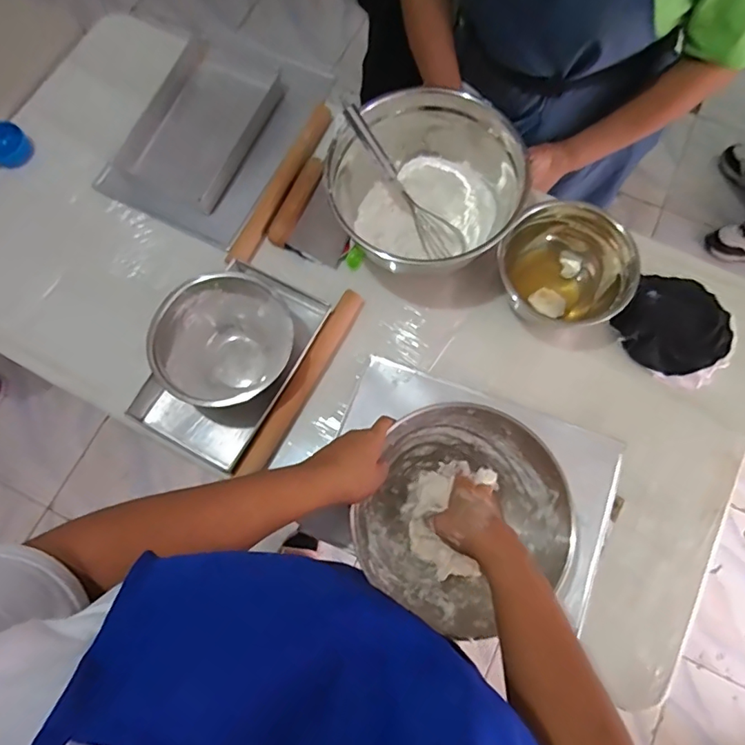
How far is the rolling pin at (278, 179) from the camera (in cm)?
78.1
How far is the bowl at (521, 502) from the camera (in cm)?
58.8
